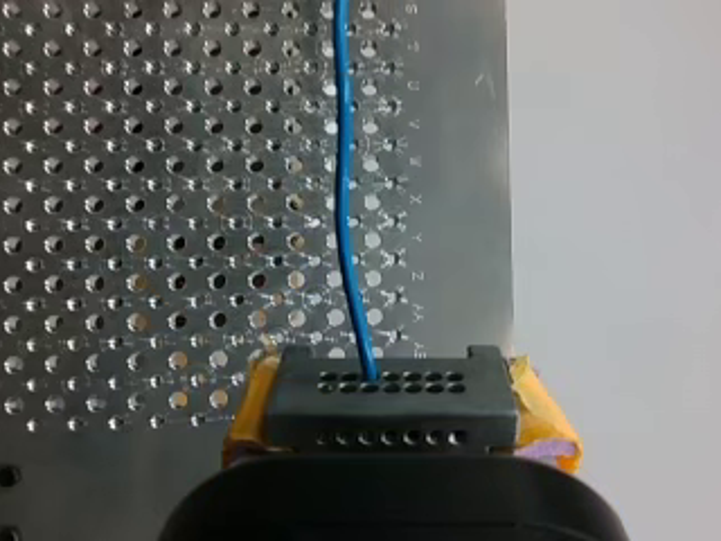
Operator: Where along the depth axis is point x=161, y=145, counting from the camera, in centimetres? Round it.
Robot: Roughly 35 centimetres.
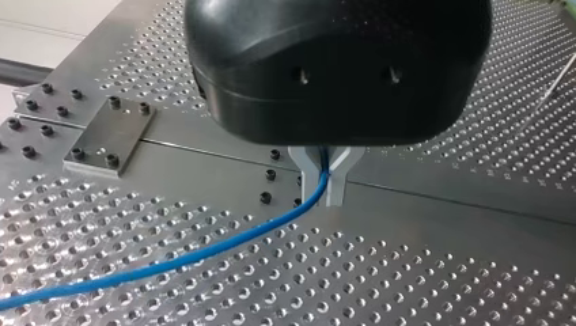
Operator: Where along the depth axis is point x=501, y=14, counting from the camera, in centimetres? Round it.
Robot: Roughly 80 centimetres.
